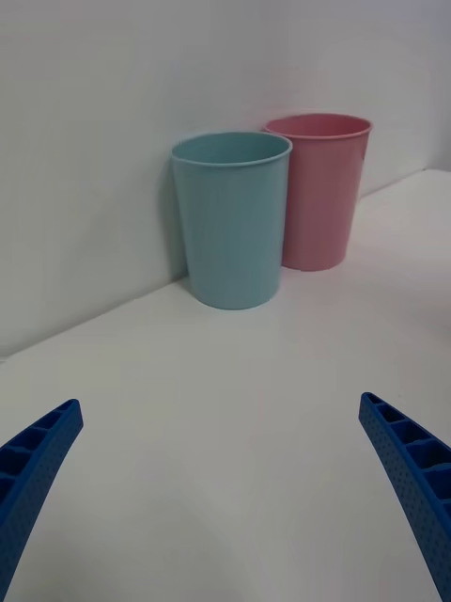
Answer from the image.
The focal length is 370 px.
The image puts the spot at pixel (x=122, y=29) at a depth of 42.3 cm.
From the camera's viewpoint, the closer of the spot at pixel (x=155, y=133) and the spot at pixel (x=418, y=141) is the spot at pixel (x=155, y=133).
Looking through the camera, the spot at pixel (x=181, y=400) is about 43.7 cm away.
Between the spot at pixel (x=160, y=318) and the spot at pixel (x=272, y=167), the nearer to the camera turns out to be the spot at pixel (x=272, y=167).
